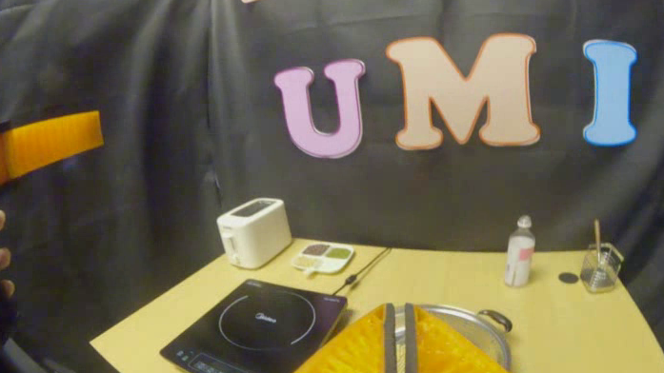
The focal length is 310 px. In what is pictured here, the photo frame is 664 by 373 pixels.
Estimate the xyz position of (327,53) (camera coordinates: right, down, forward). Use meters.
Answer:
(-0.029, -0.414, 0.781)

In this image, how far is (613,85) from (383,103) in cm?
61.8

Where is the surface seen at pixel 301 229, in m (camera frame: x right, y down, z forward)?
(-0.104, 0.162, 1.011)

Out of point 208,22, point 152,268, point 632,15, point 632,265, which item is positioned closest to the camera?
point 632,15

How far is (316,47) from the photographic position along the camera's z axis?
78.5 centimetres

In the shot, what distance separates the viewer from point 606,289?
0.45 metres

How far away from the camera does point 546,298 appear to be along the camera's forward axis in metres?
0.52

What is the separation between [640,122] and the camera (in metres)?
0.46

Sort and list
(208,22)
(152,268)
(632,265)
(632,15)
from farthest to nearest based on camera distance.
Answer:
(152,268)
(208,22)
(632,265)
(632,15)

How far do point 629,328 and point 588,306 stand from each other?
0.12m

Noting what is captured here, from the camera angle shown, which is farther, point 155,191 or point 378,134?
point 155,191

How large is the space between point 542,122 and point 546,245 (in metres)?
0.40

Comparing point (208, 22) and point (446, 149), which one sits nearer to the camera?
point (446, 149)

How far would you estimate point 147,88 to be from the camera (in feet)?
2.64

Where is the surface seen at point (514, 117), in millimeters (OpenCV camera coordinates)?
(434, -192, 628)

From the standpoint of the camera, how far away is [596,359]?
0.986 feet

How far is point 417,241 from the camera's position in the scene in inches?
33.67

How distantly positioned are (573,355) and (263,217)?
83.9 cm

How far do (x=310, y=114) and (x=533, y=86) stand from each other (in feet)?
1.98

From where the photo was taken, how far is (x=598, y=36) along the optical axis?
44.9cm

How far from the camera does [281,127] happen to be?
90.3 centimetres

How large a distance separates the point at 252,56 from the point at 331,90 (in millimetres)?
301

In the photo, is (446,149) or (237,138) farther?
(237,138)
